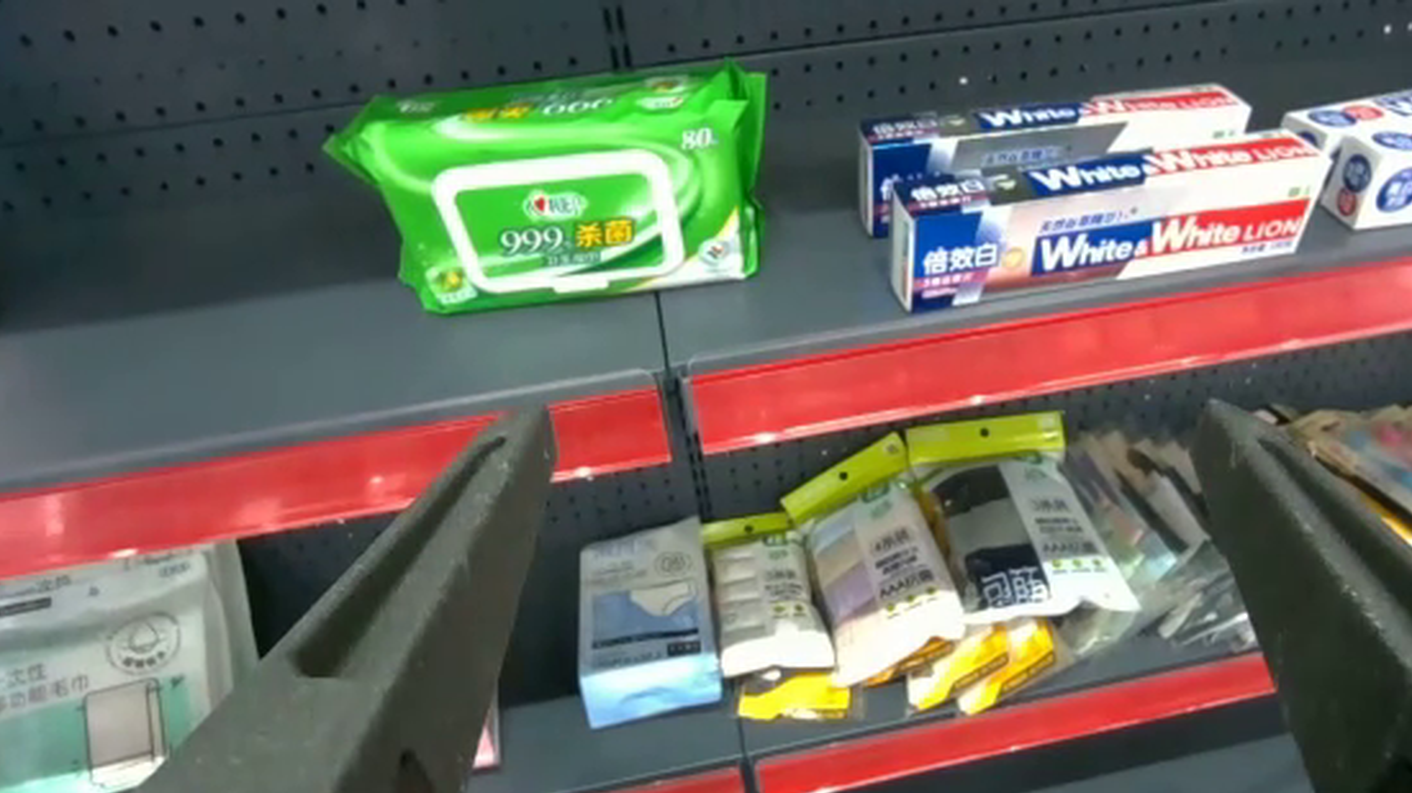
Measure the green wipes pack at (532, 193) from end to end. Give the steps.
True span ≈ 18.2 cm
Edges: (392, 208), (755, 171)
Span in pixels = √((755 - 392)² + (208 - 171)²) = 365 px
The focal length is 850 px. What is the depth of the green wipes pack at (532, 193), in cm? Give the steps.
Distance = focal length · true span / span in pixels = 850 · 18.2 / 365 = 42.4 cm
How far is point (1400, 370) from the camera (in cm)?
92.0
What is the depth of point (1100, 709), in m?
0.715
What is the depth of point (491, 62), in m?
0.578
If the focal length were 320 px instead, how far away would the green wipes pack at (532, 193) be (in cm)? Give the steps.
Distance = focal length · true span / span in pixels = 320 · 18.2 / 365 = 16.0 cm
